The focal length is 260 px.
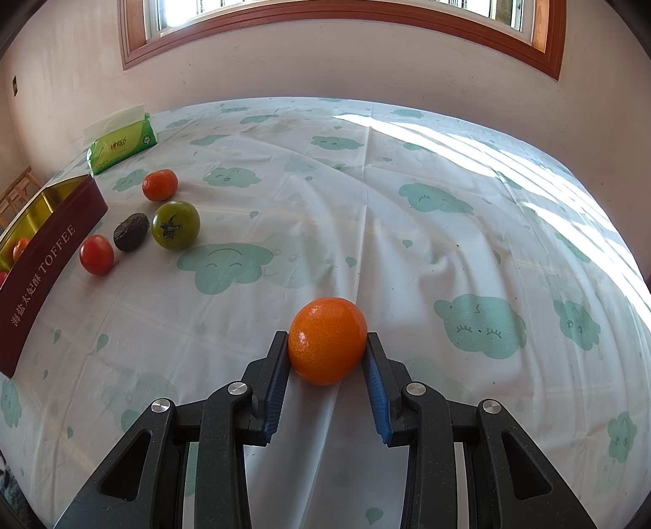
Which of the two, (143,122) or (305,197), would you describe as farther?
(143,122)

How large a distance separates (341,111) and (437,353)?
422 mm

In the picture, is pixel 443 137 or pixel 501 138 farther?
pixel 501 138

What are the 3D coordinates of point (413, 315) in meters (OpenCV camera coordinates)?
(0.049, 0.028, 0.138)

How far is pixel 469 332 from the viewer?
5.12 inches

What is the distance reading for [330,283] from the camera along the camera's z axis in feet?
0.501

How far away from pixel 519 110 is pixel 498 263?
0.733 metres

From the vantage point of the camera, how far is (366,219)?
192 mm

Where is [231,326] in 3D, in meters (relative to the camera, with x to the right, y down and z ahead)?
(-0.052, 0.034, 0.134)

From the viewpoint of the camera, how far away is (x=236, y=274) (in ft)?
0.519

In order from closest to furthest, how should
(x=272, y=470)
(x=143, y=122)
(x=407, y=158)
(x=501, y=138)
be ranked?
(x=272, y=470)
(x=407, y=158)
(x=143, y=122)
(x=501, y=138)

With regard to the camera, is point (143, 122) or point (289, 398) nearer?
point (289, 398)

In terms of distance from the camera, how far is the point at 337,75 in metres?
0.601

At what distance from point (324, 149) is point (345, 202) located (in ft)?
0.376

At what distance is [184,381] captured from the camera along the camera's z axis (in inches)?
4.35

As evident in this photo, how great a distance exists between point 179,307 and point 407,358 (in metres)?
0.135

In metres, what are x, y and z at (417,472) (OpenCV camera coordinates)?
(0.022, 0.049, 0.044)

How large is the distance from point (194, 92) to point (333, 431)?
101.7 cm

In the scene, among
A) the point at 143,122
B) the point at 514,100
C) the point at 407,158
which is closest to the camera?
the point at 407,158

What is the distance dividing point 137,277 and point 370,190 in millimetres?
203

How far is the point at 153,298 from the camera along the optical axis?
0.143 metres

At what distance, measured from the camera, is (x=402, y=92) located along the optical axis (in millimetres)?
595

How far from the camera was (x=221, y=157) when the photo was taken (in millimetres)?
276
